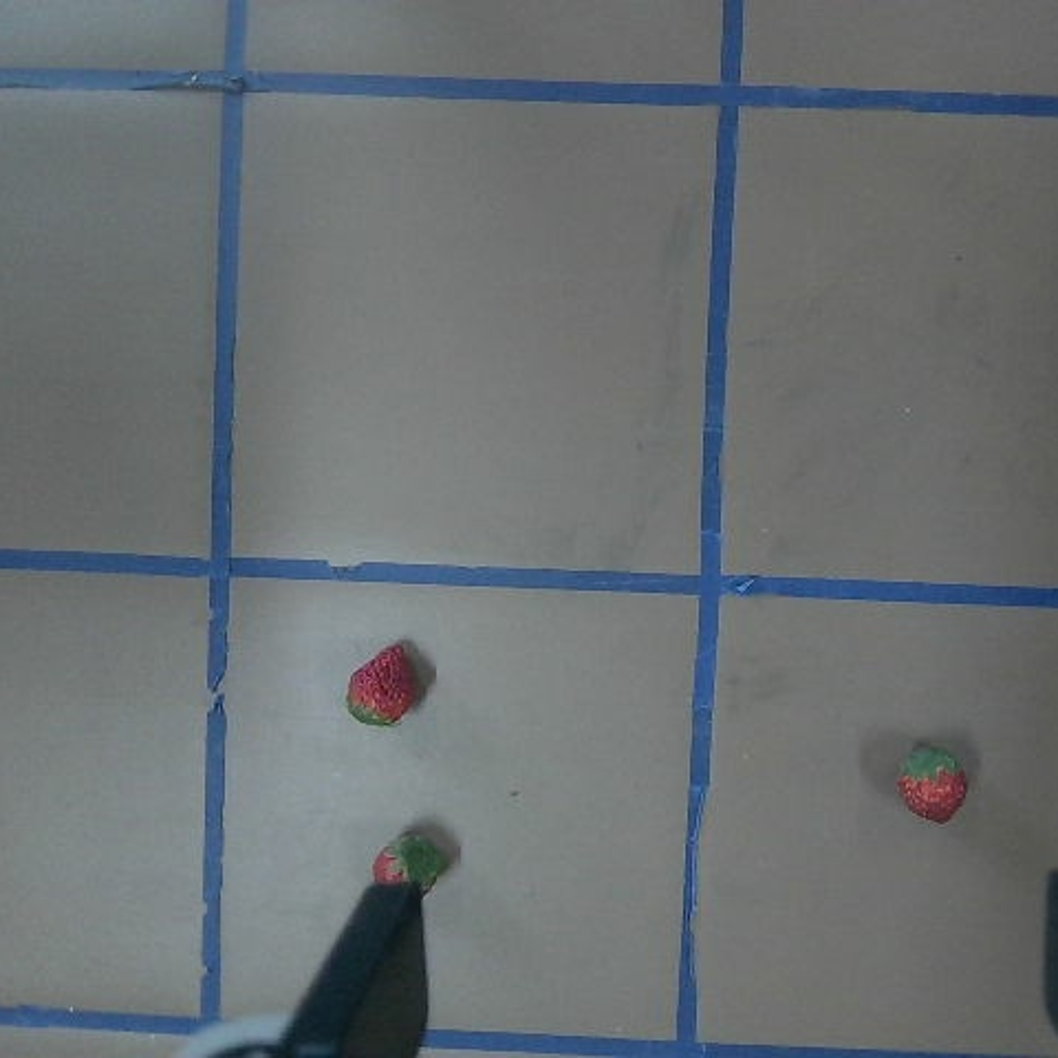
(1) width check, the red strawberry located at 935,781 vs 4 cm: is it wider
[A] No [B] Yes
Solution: A
